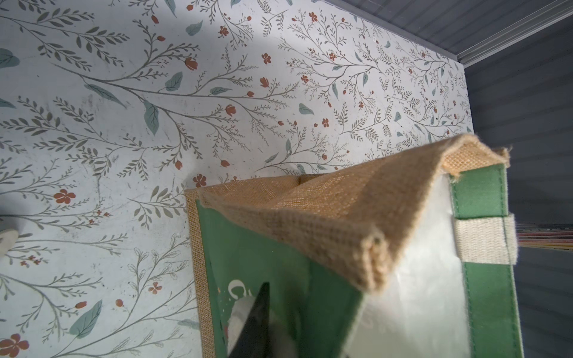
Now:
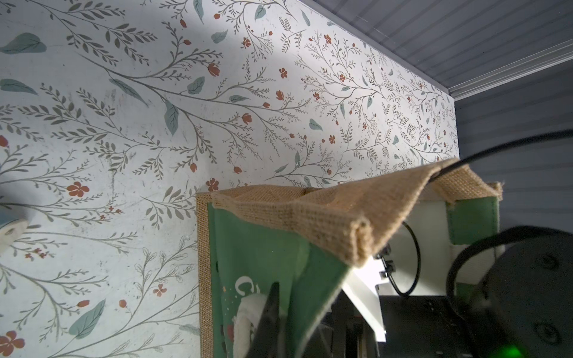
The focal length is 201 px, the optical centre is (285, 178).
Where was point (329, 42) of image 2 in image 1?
[314, 20]
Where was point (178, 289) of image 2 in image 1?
[173, 286]
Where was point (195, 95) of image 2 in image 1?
[174, 91]
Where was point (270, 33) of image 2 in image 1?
[249, 18]
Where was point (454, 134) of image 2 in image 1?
[465, 104]
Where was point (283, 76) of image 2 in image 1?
[266, 62]
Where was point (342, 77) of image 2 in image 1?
[332, 55]
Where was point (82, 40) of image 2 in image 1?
[54, 49]
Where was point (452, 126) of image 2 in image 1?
[463, 96]
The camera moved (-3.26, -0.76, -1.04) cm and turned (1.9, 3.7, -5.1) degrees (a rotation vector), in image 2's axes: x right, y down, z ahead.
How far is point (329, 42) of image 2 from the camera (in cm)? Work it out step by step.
In image 1: (314, 20)
Lens distortion: small, but non-square pixels can throw off triangulation
Depth ≈ 40.3 cm
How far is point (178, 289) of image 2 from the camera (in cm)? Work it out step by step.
In image 1: (173, 286)
Lens distortion: small, but non-square pixels can throw off triangulation
Depth ≈ 23.6 cm
